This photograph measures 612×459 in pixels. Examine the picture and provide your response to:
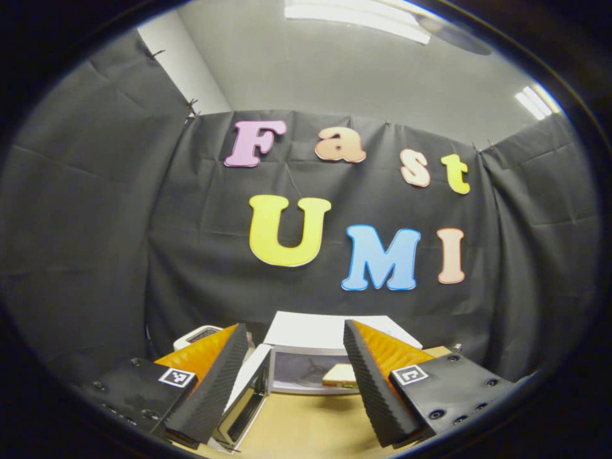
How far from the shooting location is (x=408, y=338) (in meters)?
0.453

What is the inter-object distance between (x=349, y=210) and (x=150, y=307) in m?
1.079

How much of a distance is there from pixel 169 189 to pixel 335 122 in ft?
3.181

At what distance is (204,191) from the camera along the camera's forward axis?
0.848 meters

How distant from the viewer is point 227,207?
0.846 m

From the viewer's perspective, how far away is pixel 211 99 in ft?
5.496

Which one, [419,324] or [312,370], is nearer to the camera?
[312,370]

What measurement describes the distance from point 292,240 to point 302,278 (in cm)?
18.3

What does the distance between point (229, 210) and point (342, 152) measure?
2.058 feet

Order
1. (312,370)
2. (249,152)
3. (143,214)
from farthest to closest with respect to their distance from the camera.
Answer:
(249,152) > (143,214) > (312,370)

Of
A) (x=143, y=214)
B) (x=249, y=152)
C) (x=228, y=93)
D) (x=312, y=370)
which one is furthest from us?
(x=228, y=93)

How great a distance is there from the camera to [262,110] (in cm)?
101.4

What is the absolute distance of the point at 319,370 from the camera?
0.541 meters

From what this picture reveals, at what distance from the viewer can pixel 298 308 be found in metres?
0.775

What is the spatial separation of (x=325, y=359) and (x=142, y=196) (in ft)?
3.475

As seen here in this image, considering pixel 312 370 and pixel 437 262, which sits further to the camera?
pixel 437 262

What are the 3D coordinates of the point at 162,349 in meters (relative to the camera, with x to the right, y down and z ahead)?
(-0.711, 0.689, 0.659)

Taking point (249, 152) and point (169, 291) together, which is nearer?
point (169, 291)

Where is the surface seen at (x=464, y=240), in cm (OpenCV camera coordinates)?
(83.5, 5.9, 83.2)

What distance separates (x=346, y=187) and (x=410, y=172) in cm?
38.2

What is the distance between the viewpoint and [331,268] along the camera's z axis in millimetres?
822

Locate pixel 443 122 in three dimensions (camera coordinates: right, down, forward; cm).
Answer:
(163.9, -142.5, 166.3)

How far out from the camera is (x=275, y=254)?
2.647 feet
